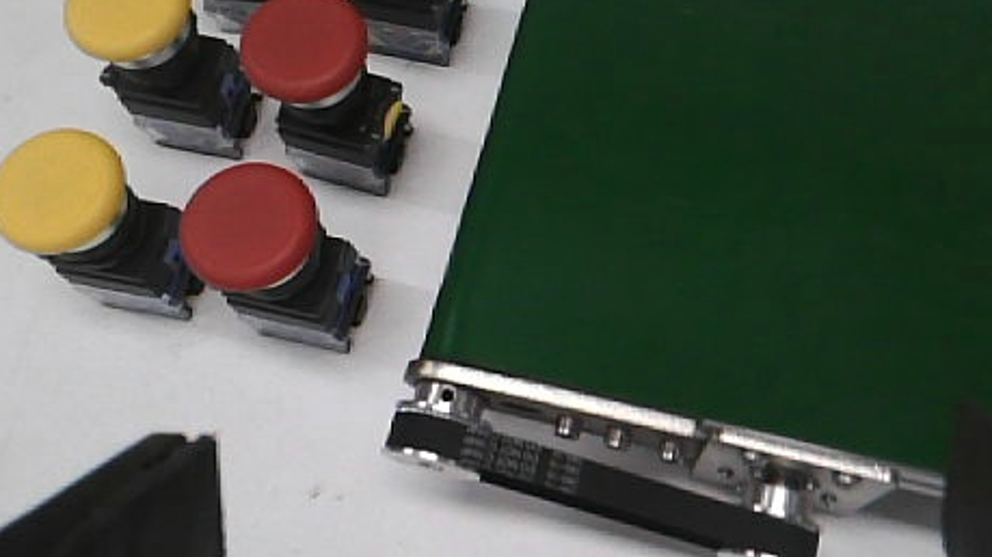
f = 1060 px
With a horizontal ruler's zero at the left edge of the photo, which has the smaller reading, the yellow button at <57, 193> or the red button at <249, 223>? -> the yellow button
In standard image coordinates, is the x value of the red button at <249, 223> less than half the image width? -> yes
